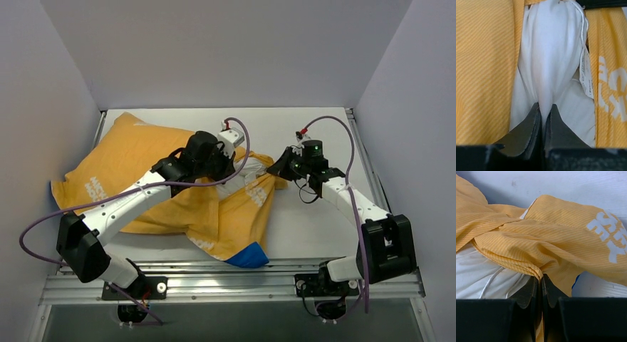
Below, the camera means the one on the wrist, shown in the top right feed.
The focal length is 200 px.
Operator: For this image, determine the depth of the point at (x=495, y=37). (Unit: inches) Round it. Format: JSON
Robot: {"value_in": 6}
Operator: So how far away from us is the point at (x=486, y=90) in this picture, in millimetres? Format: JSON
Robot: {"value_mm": 142}
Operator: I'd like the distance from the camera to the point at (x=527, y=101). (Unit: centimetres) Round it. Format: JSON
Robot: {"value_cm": 15}
